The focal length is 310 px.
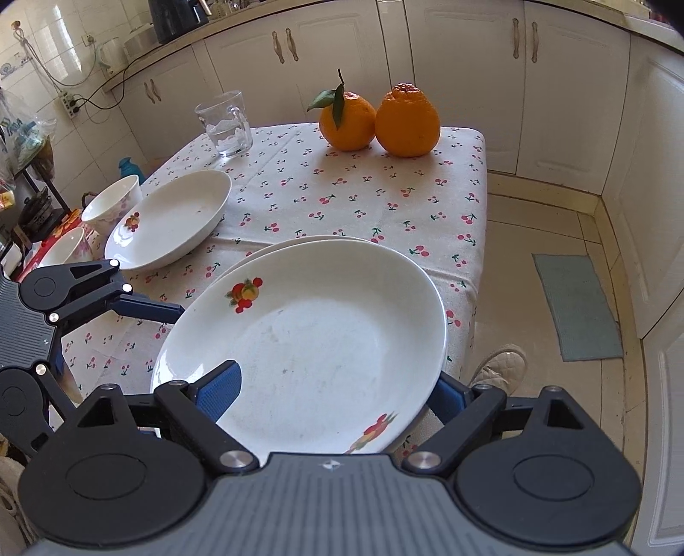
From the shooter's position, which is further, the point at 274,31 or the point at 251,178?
the point at 274,31

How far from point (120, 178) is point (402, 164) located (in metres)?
1.901

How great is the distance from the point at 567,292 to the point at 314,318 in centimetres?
92.4

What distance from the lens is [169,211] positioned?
15.40 inches

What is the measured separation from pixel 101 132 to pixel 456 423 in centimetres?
209.4

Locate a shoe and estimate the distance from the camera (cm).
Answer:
(500, 368), 55.4 cm

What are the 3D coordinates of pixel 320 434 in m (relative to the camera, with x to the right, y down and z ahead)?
(-0.005, 0.068, 0.143)

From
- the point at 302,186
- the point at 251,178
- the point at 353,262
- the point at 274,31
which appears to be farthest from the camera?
the point at 274,31

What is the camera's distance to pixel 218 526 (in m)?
0.038

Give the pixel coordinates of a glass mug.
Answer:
(225,124)

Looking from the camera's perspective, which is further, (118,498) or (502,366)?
(502,366)

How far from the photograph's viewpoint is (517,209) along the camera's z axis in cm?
101.5

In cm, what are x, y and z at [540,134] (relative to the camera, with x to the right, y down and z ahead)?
(71.8, -54.8, 81.4)

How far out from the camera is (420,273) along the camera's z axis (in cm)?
16.7

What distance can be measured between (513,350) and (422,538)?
2.006ft

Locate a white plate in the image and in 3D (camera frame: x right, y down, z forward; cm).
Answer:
[312, 342], at (-1.1, 2.8, 18.4)

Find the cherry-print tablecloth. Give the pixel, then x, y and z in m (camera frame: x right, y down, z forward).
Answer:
(342, 188), at (0.013, -0.117, 0.342)

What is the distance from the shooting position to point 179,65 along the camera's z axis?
3.510 ft

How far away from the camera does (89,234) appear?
1.660 ft

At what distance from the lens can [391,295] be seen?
179 millimetres

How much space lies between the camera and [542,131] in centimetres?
80.6
